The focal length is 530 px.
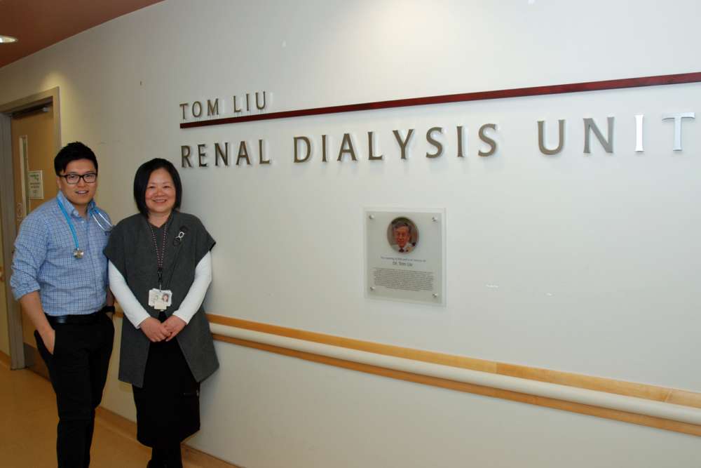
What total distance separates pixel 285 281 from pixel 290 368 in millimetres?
447

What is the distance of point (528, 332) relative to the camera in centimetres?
200

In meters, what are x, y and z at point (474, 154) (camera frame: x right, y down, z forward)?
(0.49, -0.31, 2.09)

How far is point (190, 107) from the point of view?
3.07 m

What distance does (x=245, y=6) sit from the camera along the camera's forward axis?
2771 millimetres

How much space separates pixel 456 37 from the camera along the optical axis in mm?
2088

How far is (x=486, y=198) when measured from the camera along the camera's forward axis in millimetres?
2064

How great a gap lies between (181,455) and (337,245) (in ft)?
5.75

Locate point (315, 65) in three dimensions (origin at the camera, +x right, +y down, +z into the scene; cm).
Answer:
(-16, -79, 251)

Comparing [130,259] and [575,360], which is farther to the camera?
[130,259]

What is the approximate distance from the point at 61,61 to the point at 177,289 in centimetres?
236

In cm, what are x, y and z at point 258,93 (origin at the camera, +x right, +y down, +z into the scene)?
(-47, -72, 274)

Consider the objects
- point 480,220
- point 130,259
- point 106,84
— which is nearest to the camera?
point 480,220

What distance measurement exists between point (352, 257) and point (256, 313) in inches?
28.5

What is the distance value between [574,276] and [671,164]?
0.48 metres

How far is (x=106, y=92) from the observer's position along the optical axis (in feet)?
11.8

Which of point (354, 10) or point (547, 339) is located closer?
point (547, 339)

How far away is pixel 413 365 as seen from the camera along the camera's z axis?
7.39ft

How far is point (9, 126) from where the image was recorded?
16.0 ft

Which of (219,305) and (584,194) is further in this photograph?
(219,305)

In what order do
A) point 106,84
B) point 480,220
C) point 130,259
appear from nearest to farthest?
point 480,220 → point 130,259 → point 106,84

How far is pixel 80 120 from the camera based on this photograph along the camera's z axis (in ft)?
12.6

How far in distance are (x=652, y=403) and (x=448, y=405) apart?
750 millimetres
